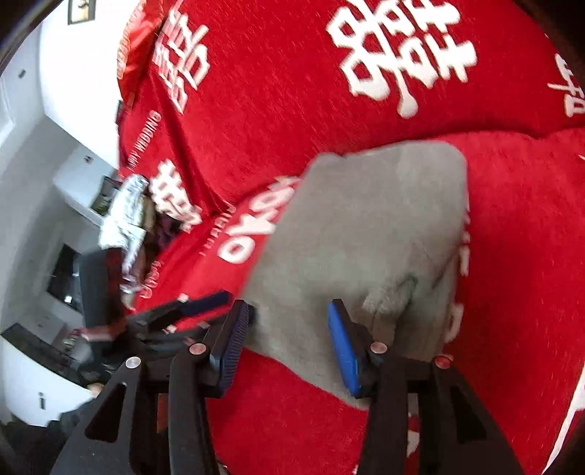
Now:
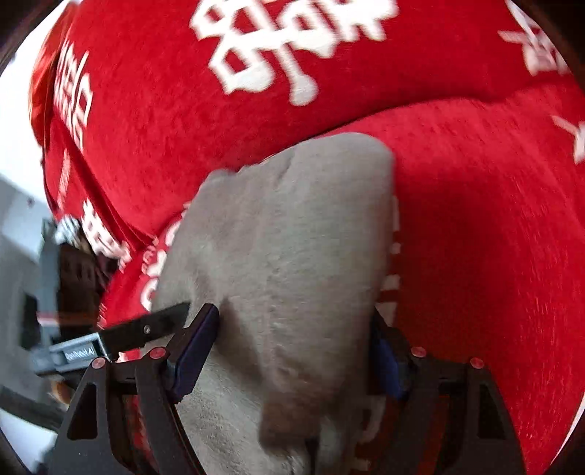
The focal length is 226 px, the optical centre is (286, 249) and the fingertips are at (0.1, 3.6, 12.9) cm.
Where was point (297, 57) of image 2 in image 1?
[407, 82]
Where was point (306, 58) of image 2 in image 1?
[413, 84]
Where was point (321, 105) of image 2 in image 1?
[418, 120]
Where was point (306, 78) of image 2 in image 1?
[411, 98]
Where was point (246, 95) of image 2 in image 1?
[365, 100]
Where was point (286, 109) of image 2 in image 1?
[393, 117]
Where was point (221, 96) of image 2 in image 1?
[345, 95]
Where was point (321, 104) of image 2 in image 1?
[418, 119]
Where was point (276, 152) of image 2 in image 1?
[378, 147]
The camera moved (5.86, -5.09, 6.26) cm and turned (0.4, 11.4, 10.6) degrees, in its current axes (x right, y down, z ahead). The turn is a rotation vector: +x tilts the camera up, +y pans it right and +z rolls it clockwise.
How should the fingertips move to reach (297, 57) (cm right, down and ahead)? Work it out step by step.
Same point in image 1: (407, 82)
Lens distortion: too large to triangulate
Depth by eye ~ 14.6 cm
Right of the camera ~ 0.9 cm
Down from the camera ~ -17.2 cm
From the fingertips = (right, down, depth) - fingertips = (0.9, -17.2, 14.6) - (0.1, 3.6, 12.9) = (0.8, -20.8, 1.7) cm
If I closed now, would that point be between the fingertips? no
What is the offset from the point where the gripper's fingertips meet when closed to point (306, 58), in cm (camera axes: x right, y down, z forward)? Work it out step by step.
Same point in image 1: (413, 84)
Lens distortion: too large to triangulate
Depth by eye ~ 14.6 cm
Right of the camera ~ 1.8 cm
Down from the camera ~ -17.0 cm
From the fingertips = (right, down, depth) - fingertips = (1.8, -17.0, 14.6) - (0.1, 3.6, 12.9) = (1.7, -20.6, 1.7) cm
If I closed now, would that point be between the fingertips? no
